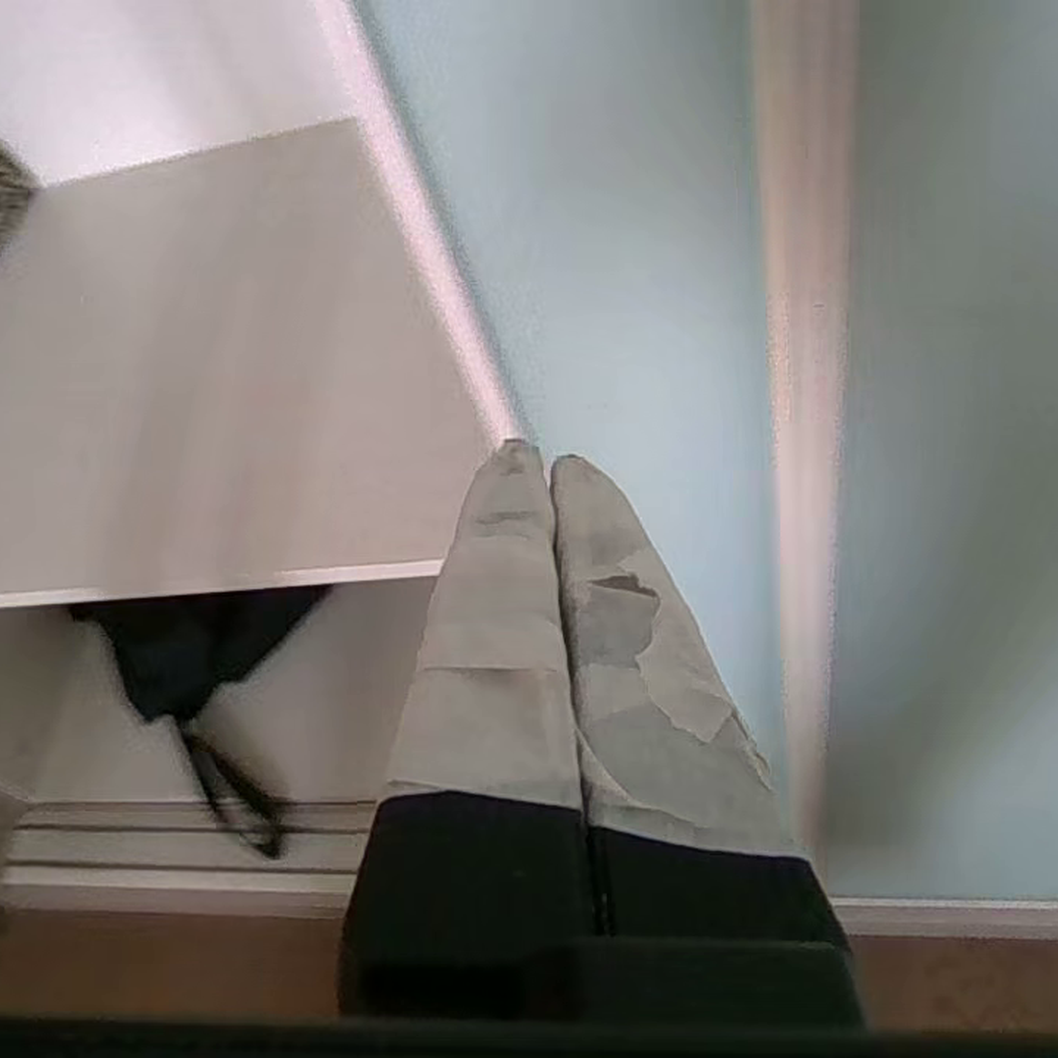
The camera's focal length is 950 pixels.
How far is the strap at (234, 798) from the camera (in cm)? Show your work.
Real size ≈ 15.3 cm
Opposite edges: (184, 751), (283, 845)
Size in pixels = sqrt((283 - 184)^2 + (845 - 751)^2) = 137 px
Depth = focal length * real size / size in pixels = 950 * 15.3 / 137 = 106.1 cm
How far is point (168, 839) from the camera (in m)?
1.04
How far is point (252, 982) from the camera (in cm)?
101.1
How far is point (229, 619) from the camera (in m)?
1.06
